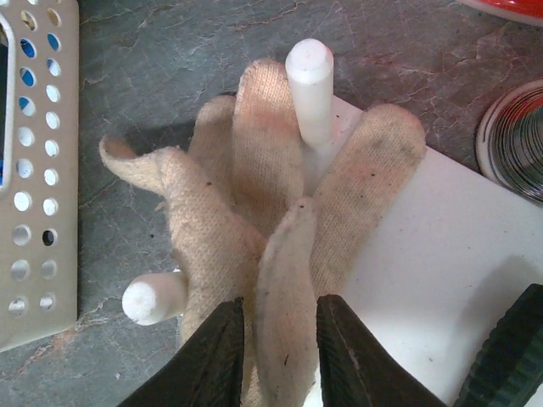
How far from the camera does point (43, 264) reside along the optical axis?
14.6 centimetres

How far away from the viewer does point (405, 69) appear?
0.160 m

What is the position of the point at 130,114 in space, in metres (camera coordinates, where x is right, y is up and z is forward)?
(-0.077, 0.049, 0.181)

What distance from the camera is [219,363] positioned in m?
0.073

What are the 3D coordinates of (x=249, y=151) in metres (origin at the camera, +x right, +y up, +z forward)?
(-0.008, 0.020, 0.130)

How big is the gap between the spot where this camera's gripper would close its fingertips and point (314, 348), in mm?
19

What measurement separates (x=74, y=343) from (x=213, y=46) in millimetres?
172

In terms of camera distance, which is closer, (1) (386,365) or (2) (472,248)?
(1) (386,365)

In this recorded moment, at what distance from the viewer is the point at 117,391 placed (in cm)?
15.8

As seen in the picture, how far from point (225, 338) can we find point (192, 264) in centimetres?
2.6

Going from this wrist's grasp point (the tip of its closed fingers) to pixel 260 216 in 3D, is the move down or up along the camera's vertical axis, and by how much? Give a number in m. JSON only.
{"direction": "up", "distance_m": 0.027}

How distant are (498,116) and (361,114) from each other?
0.062 metres

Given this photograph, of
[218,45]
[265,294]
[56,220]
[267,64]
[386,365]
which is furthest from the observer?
[218,45]

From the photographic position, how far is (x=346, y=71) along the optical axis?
165mm

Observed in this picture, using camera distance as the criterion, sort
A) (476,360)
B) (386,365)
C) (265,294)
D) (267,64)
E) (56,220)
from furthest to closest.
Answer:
(56,220) → (267,64) → (476,360) → (265,294) → (386,365)

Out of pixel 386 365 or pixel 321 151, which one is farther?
pixel 321 151

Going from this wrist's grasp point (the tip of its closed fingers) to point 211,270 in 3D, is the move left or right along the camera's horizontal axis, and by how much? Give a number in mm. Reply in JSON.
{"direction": "left", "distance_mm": 18}

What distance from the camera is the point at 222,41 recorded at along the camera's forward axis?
0.179 m

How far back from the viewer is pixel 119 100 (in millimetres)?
184

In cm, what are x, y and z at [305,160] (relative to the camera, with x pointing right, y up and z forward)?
(1.6, 1.8, 14.4)

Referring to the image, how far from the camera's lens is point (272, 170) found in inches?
5.08

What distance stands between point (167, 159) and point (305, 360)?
0.076 m

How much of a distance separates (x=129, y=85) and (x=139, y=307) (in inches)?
5.62

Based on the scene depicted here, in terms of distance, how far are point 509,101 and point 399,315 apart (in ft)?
0.353

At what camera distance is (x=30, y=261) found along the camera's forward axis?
0.455 ft

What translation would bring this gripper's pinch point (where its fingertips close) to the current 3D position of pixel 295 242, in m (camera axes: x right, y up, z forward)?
(0.007, 0.021, 0.000)

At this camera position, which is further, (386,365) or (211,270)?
(211,270)
